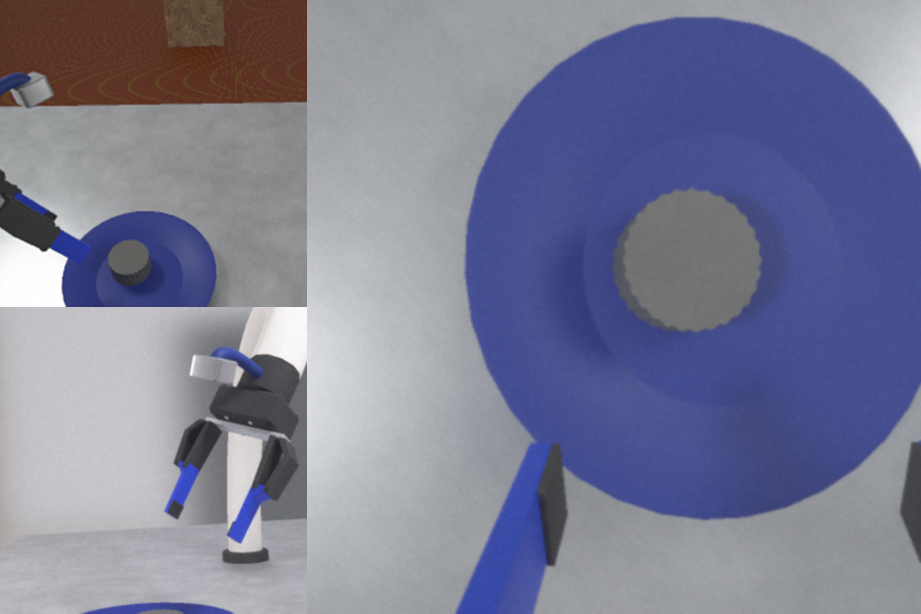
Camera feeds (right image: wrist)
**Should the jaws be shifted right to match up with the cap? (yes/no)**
No

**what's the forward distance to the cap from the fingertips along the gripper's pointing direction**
10.8 centimetres

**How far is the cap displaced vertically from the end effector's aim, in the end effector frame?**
Up: 1.7 centimetres

